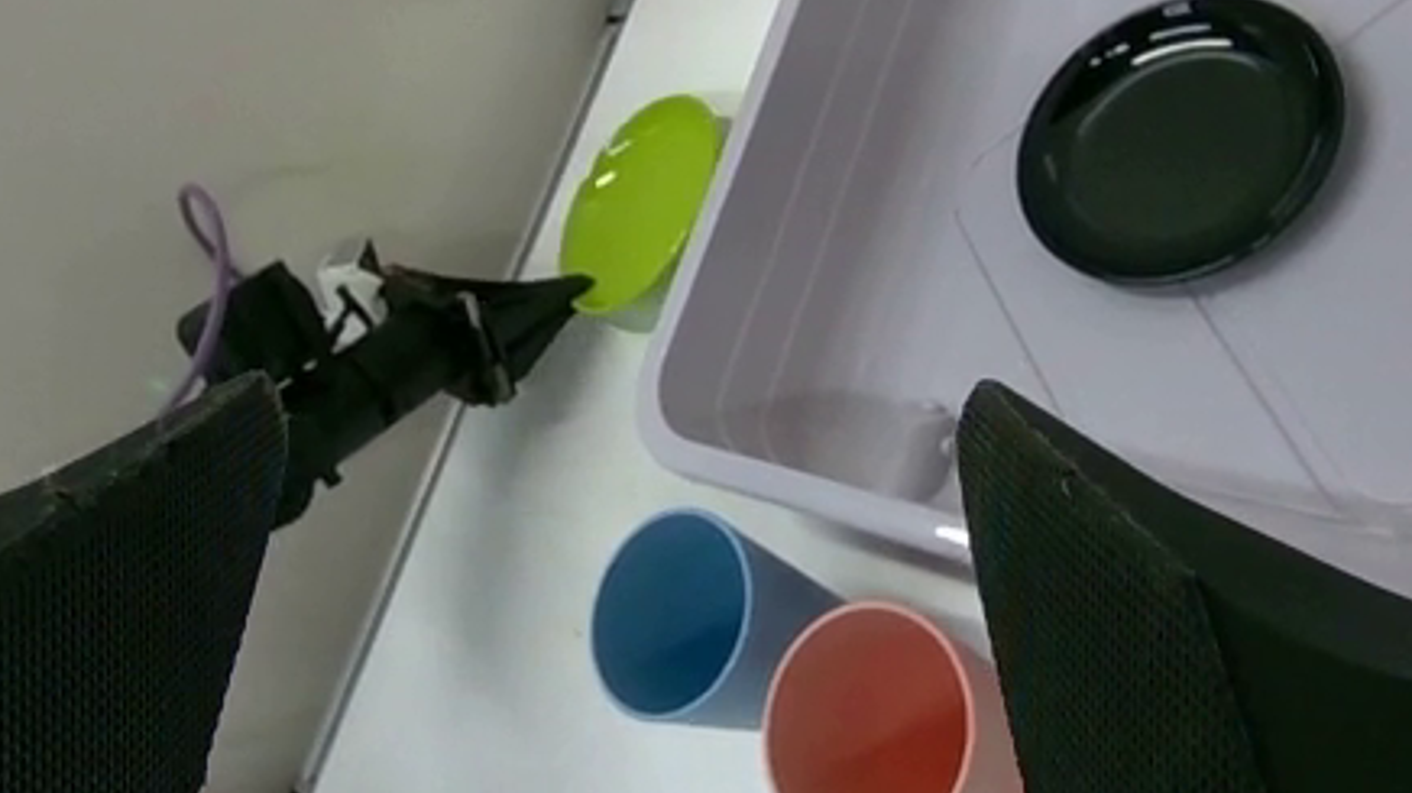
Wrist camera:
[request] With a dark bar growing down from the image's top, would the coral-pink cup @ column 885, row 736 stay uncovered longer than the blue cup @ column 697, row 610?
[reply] yes
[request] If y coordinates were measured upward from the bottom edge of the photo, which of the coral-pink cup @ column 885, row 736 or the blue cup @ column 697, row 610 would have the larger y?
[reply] the blue cup
